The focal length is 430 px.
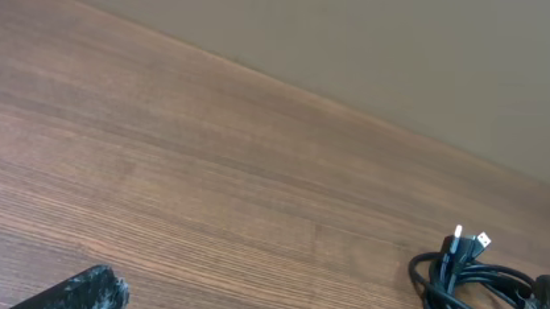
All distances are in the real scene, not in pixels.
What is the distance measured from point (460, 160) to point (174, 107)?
42.5 centimetres

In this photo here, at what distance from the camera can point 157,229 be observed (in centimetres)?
32.7

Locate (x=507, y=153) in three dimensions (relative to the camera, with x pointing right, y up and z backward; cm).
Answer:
(37.9, 0.1, -65.5)

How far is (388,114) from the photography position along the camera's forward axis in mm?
640

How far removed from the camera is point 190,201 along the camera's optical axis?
0.361 meters

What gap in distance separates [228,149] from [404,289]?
0.213 m

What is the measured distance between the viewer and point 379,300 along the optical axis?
1.122 ft

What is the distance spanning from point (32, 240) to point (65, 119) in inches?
5.33

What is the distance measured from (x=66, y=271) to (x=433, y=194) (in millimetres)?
398

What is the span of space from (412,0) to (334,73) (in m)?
0.146

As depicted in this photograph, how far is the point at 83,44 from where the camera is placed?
0.503 m

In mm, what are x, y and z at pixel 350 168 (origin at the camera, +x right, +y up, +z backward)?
(88, -16, -492)

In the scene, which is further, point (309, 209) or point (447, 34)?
point (447, 34)

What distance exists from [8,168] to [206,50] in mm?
335

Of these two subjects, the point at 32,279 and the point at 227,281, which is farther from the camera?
the point at 227,281

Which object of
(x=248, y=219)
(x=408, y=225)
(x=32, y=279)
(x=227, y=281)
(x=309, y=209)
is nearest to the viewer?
(x=32, y=279)

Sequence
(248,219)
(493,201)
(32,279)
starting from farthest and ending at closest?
1. (493,201)
2. (248,219)
3. (32,279)

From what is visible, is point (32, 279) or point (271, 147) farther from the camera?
point (271, 147)

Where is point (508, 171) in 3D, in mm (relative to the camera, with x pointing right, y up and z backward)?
(384, -28, -661)

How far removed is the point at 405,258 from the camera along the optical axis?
0.396 meters

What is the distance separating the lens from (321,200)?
42.3 cm

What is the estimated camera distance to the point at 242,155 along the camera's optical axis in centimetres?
43.9

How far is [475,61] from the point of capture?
22.86 inches
